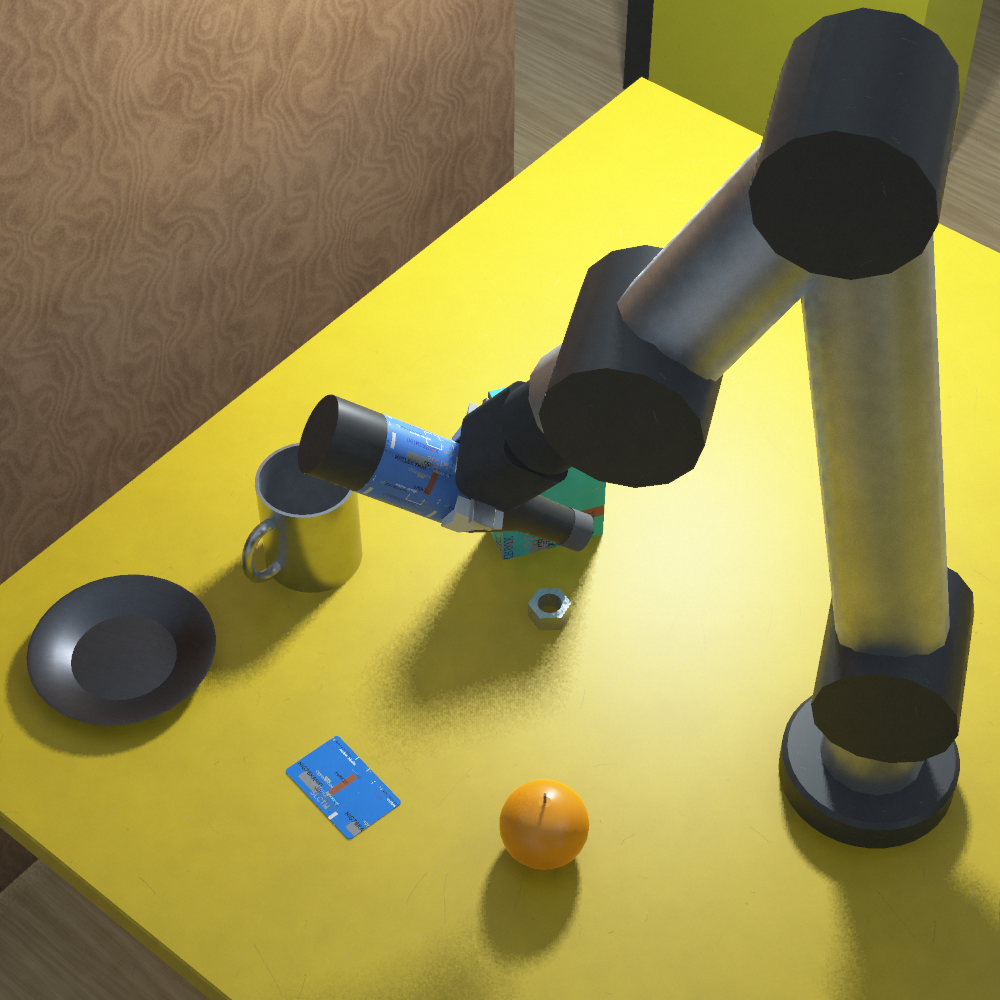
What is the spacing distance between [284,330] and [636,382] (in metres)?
1.089

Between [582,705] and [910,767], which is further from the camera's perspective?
[582,705]

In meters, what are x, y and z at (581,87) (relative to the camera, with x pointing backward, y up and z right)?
(-3.403, 0.689, 0.136)

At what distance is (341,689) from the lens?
1.707m

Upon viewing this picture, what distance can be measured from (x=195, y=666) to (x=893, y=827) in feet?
1.920

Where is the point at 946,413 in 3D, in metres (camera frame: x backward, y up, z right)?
(-1.916, 0.081, 0.420)

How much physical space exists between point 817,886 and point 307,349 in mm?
733

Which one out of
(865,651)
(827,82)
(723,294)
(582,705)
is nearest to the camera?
(827,82)

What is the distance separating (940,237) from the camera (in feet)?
6.816

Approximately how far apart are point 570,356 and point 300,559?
0.523m

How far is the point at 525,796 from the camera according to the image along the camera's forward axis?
5.136 feet

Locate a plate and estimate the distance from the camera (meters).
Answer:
(121, 649), 1.730 meters

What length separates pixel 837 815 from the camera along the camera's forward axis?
1.587 meters

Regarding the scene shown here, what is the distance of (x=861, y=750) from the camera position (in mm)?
1528

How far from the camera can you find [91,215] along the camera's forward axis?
6.338 ft

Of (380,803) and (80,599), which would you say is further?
(80,599)

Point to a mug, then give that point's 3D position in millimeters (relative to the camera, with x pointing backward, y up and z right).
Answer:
(303, 539), at (-1721, -33, -166)

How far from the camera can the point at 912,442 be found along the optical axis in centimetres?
131.5

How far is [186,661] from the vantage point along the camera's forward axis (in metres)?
1.715
